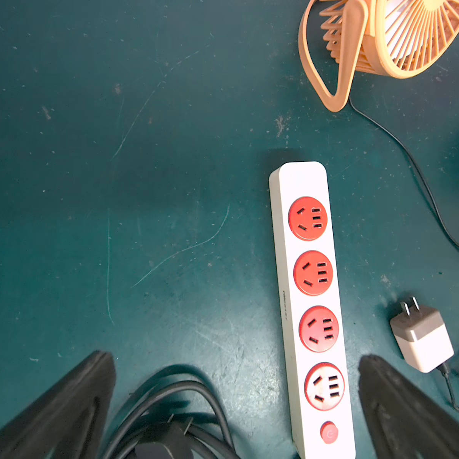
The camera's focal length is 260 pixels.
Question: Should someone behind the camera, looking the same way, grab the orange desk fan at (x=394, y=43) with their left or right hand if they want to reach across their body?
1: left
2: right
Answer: 1

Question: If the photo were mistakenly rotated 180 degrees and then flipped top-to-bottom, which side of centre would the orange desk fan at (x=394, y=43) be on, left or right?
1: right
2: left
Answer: 2

